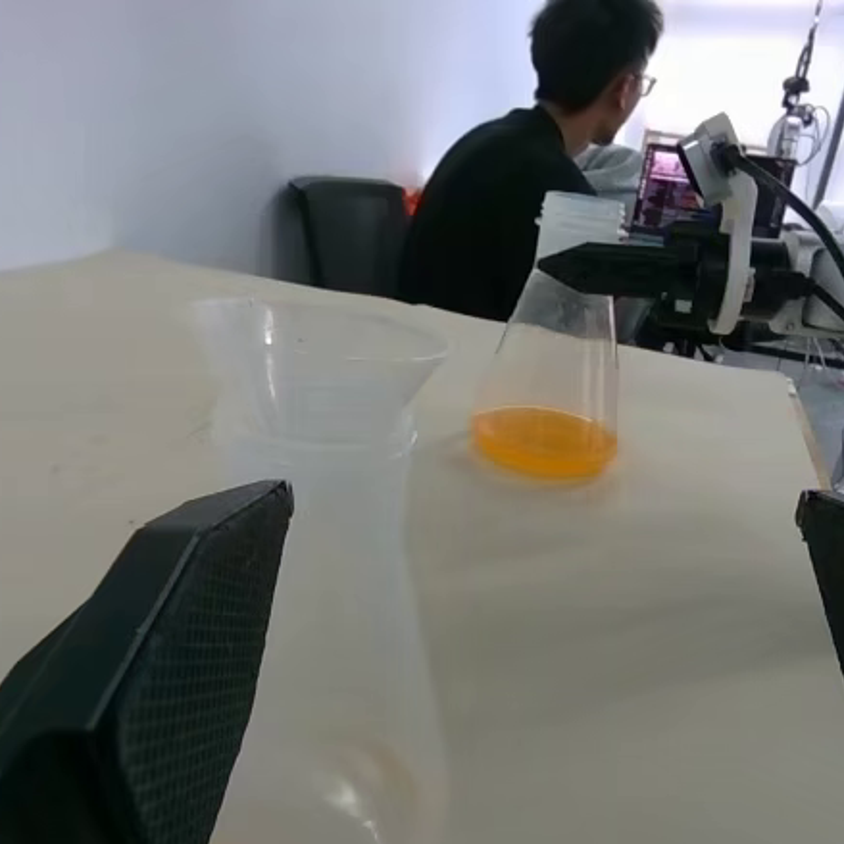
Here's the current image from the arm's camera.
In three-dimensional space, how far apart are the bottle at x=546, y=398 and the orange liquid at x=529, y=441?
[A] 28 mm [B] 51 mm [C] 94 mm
A
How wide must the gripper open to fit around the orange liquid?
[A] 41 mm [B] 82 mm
A
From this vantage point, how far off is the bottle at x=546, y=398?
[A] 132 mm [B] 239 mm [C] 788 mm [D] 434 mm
D
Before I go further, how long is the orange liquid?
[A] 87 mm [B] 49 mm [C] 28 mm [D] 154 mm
A
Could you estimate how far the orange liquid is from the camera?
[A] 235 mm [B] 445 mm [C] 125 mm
B
